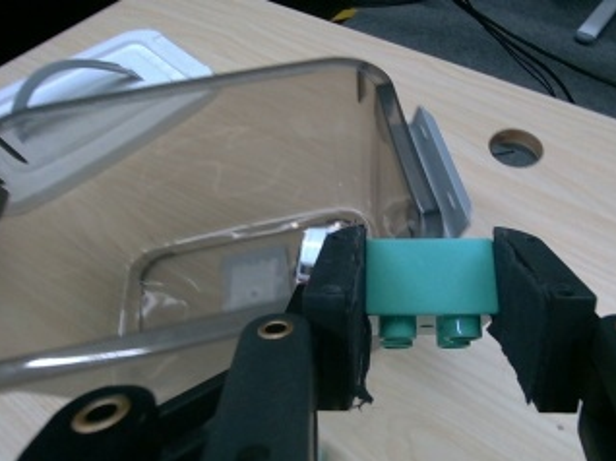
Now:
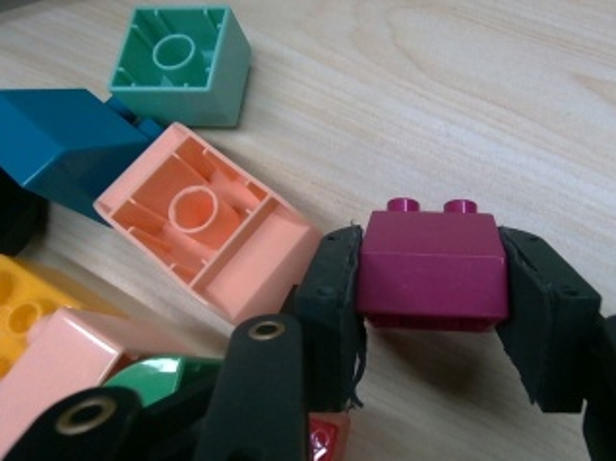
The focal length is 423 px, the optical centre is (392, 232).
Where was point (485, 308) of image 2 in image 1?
moved
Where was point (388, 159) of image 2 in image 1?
out of view
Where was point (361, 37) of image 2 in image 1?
[391, 446]
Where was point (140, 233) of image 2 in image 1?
out of view
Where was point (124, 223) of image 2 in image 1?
out of view
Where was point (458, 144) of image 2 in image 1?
out of view
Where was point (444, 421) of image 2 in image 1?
out of view
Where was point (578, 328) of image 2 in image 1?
on the gripper
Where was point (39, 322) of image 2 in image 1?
out of view
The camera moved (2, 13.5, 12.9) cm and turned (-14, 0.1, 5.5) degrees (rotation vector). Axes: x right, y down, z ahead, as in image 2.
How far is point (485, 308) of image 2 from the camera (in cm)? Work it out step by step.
Match in image 1: it moved, so can't triangulate
Depth ≈ 8.1 cm
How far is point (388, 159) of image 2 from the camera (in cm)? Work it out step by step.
Match in image 1: out of view, so can't triangulate
Depth ≈ 13.4 cm
